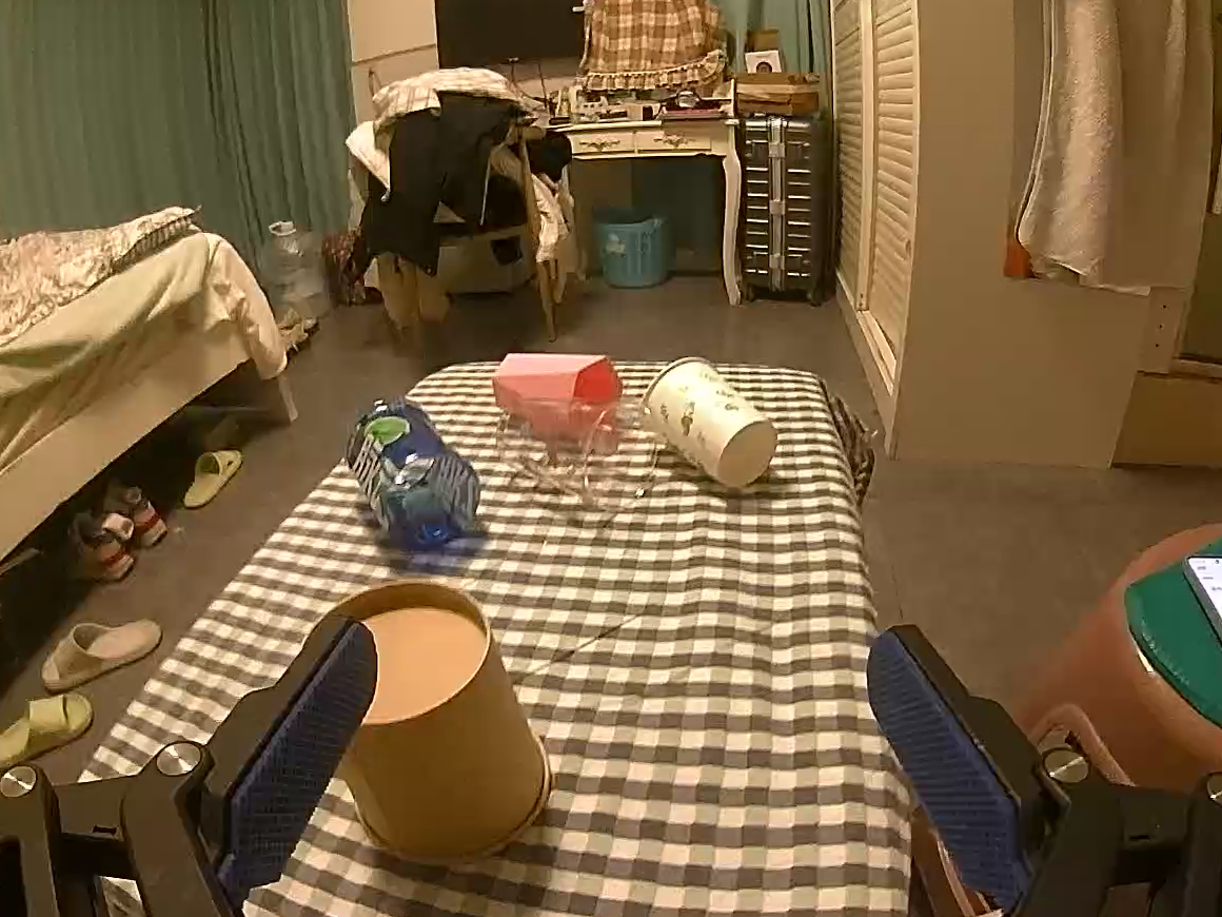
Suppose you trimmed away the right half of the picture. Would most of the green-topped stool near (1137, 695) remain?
no
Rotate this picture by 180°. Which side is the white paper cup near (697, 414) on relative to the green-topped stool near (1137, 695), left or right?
right
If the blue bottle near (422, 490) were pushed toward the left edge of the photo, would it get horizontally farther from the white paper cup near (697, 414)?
yes
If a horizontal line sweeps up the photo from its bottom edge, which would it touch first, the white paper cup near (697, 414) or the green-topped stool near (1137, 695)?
the green-topped stool
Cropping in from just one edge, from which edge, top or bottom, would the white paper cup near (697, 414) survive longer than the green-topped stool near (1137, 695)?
bottom
